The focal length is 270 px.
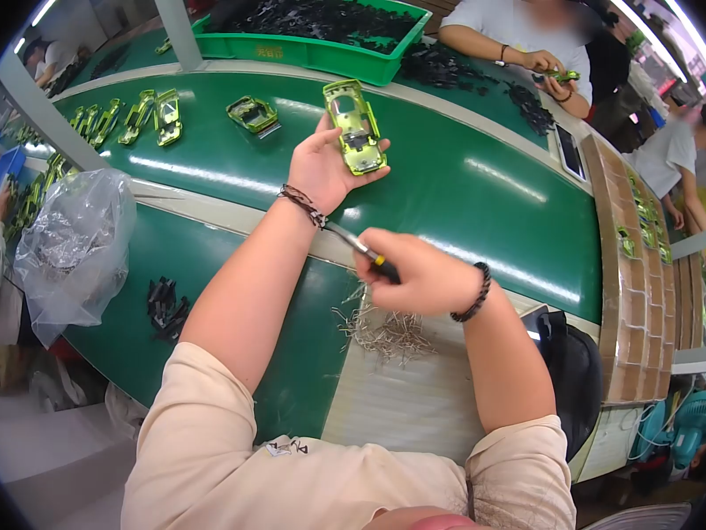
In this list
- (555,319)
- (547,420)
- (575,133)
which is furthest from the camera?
(575,133)

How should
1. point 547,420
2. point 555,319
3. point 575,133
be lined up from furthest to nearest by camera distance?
point 575,133, point 555,319, point 547,420

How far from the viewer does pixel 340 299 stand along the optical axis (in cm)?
34.3

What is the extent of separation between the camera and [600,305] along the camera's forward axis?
15.03 inches

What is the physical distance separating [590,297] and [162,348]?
0.771m

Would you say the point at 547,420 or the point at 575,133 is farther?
the point at 575,133

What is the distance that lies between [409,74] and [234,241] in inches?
18.49

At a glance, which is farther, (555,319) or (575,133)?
(575,133)

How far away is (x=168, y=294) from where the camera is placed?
1.055 ft

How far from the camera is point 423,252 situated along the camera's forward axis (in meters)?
0.235

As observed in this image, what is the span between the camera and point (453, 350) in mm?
334

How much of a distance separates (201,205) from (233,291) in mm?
187

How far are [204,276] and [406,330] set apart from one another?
27.9 centimetres

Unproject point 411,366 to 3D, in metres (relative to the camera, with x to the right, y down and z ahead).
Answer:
(0.074, 0.128, 0.323)

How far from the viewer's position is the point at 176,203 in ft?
1.161

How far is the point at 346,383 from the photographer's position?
316 millimetres

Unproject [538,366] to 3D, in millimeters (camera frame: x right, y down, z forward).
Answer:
(209, 112, 238)

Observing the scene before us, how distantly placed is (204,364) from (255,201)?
24.1 centimetres

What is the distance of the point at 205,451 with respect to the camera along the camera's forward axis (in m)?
0.154

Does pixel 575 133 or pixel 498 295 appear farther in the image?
pixel 575 133

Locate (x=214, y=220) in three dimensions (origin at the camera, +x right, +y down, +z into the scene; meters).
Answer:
(-0.199, -0.065, 0.352)

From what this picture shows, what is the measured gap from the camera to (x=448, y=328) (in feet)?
1.115

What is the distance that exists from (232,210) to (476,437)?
1.558 ft
